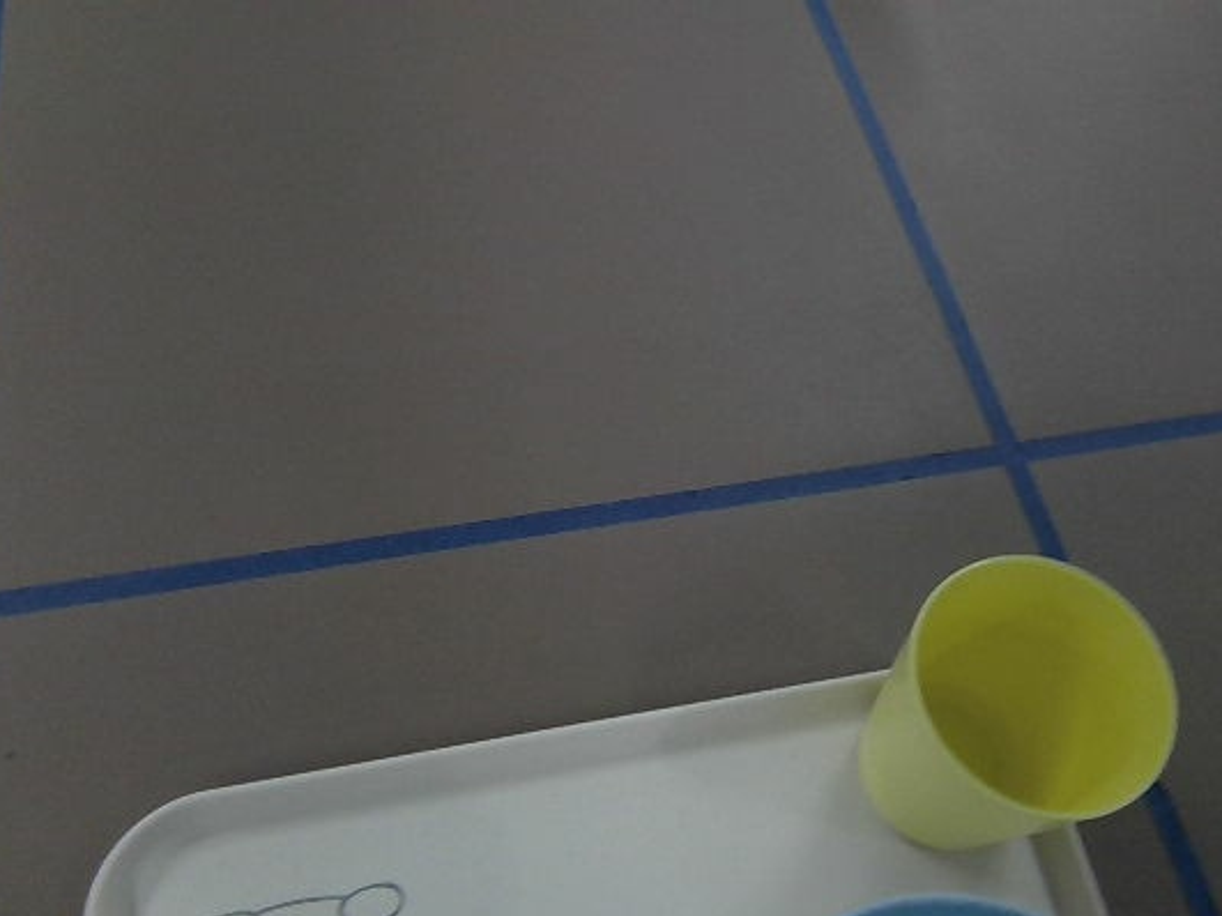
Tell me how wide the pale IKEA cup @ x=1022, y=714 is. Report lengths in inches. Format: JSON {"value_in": 3.7}
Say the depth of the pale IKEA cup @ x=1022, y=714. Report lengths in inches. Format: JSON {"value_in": 14.0}
